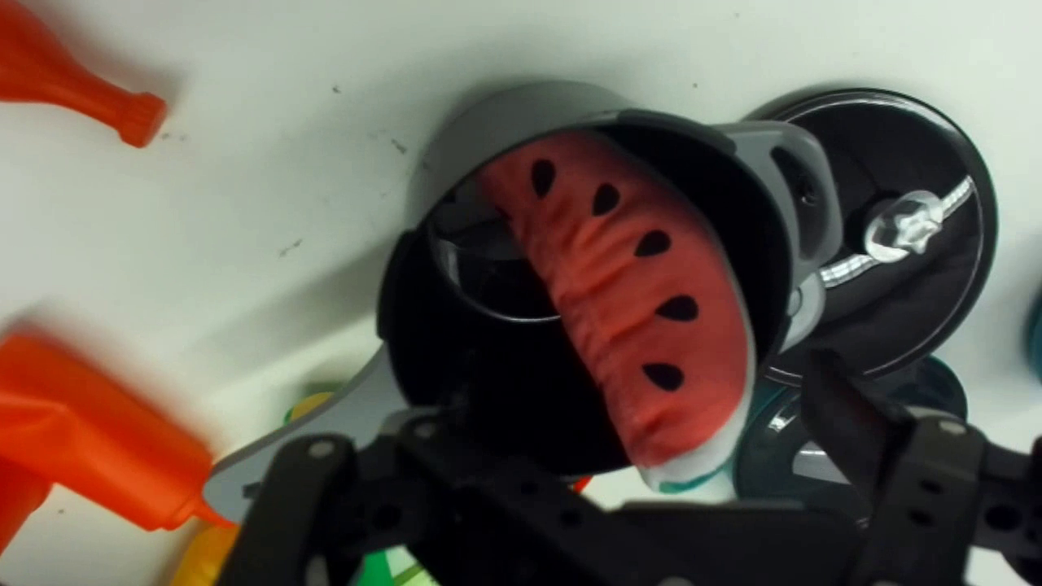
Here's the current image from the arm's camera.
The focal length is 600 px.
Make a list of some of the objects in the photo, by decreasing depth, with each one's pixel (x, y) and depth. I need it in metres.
- black round lid: [777, 456]; 0.277 m
- teal object: [765, 391]; 0.269 m
- black and gray pot: [464, 323]; 0.231 m
- black round lid: [881, 146]; 0.225 m
- orange squeeze bottle: [65, 421]; 0.213 m
- watermelon slice plush toy: [646, 292]; 0.173 m
- orange squeeze bottle: [35, 67]; 0.168 m

